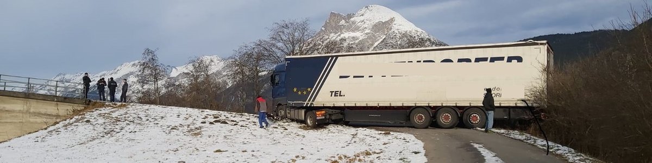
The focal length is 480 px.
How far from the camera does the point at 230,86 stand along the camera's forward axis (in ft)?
178

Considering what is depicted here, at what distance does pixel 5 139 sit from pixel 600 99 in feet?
71.8

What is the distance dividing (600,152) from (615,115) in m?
2.00

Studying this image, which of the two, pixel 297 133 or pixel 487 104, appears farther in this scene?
pixel 297 133

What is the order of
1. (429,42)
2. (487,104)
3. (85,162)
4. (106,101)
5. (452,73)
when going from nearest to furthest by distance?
(85,162)
(487,104)
(452,73)
(106,101)
(429,42)

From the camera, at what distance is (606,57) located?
1011cm

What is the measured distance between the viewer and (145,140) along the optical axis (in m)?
16.0

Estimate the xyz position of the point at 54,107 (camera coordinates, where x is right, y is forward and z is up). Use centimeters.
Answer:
(-1236, 2200, -117)

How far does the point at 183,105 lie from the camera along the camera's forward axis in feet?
151

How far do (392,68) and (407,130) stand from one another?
246 centimetres

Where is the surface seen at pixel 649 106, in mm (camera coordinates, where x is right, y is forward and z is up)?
(4925, 7383, -377)

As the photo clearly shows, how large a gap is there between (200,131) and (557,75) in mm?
12379

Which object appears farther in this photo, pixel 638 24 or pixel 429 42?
pixel 429 42

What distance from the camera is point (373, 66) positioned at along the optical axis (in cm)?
1900

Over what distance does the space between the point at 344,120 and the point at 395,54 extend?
3.73 metres

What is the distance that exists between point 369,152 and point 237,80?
39.6 m

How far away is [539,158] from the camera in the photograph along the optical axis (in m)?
9.66

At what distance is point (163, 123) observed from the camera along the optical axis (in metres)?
19.5

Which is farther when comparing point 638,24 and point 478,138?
point 478,138

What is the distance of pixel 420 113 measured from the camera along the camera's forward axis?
60.6ft

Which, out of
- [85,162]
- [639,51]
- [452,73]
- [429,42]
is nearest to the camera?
[639,51]

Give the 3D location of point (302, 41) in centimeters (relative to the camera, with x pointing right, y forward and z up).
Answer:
(-225, 4619, 386)

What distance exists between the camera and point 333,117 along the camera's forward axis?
2023 cm
